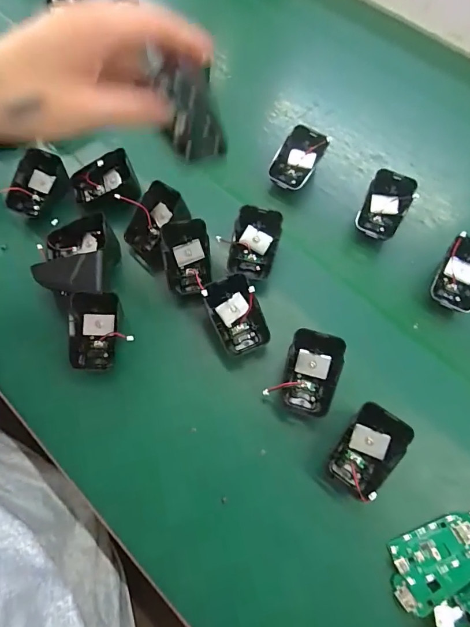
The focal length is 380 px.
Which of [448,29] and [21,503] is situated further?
[448,29]

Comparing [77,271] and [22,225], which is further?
[22,225]

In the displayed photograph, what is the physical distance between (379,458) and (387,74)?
572mm

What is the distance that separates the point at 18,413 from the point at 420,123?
25.38 inches

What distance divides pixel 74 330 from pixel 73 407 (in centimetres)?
6.8

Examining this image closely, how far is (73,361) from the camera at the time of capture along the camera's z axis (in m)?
0.340

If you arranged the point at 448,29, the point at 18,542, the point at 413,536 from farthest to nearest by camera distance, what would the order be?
the point at 448,29, the point at 18,542, the point at 413,536

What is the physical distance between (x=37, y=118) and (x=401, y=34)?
0.581 meters

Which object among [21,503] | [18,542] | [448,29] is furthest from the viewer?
[448,29]

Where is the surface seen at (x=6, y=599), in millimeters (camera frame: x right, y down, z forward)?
(-164, 206, 277)

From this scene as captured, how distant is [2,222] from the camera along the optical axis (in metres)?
0.405

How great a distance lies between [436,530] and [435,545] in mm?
11

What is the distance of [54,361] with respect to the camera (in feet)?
1.131

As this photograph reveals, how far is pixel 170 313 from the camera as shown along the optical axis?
0.370 m

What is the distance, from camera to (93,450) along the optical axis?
335mm

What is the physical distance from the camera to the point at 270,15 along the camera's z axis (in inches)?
24.40

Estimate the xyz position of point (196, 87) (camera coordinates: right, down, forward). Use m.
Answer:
(-0.026, -0.151, 0.258)

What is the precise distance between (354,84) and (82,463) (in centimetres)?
66.0

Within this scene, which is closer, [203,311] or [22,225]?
[203,311]

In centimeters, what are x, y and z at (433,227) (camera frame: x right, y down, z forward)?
(22.1, -9.6, 42.9)

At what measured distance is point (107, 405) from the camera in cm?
34.5

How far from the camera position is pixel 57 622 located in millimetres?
313

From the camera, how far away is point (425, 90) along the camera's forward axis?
57.0 cm
